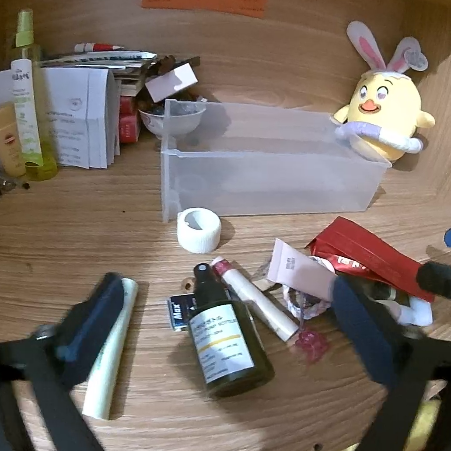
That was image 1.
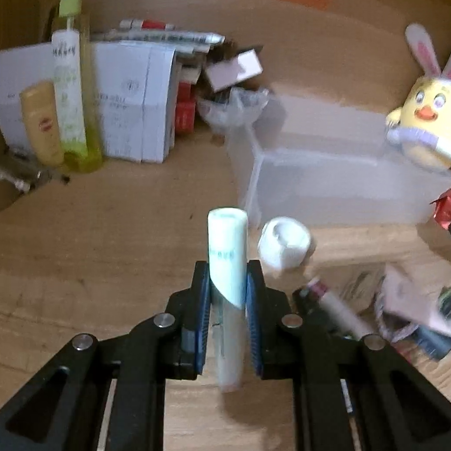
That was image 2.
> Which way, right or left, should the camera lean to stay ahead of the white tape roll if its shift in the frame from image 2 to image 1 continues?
Left.
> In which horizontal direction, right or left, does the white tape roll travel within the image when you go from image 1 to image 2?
Right.
